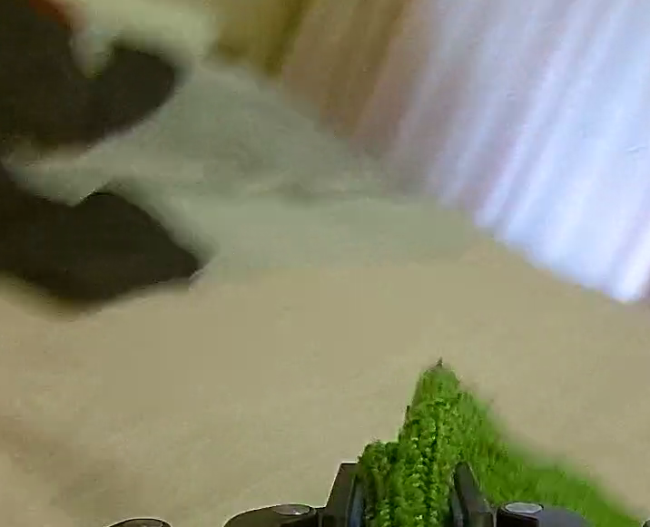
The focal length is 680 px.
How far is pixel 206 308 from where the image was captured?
0.521 meters

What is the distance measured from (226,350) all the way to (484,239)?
3.127 feet

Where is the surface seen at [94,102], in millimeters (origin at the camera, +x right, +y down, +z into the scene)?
(-291, -204, 799)

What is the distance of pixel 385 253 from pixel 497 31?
46.36 inches

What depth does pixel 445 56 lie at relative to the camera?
1856 millimetres

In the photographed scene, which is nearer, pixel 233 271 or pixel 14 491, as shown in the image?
pixel 14 491

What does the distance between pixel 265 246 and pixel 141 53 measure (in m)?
0.373

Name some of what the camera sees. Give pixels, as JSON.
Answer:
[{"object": "green sweater", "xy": [416, 504]}]

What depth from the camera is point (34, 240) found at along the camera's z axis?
461mm

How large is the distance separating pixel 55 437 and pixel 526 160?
5.477 feet

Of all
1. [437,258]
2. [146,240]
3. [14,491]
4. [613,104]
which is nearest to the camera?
[14,491]

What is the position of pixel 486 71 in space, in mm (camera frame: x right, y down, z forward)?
(441, -548, 1812)

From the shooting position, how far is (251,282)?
2.000 feet

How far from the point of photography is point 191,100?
950mm

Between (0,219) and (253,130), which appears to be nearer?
(0,219)

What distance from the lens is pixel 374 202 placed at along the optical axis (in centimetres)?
117.5

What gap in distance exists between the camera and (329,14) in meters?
2.003

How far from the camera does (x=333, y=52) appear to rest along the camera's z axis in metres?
2.000
